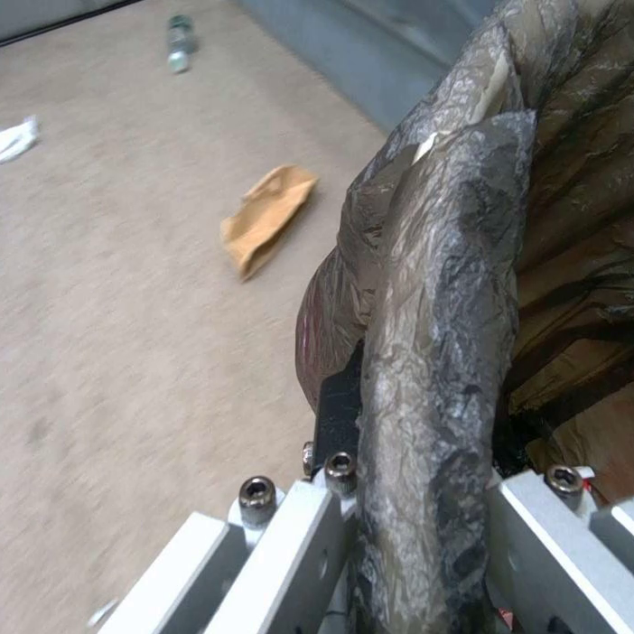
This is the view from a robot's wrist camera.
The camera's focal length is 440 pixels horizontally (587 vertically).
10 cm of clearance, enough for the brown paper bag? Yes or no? yes
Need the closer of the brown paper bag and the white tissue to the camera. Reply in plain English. The brown paper bag is nearer.
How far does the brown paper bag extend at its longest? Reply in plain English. I'd guess 19.9 cm.
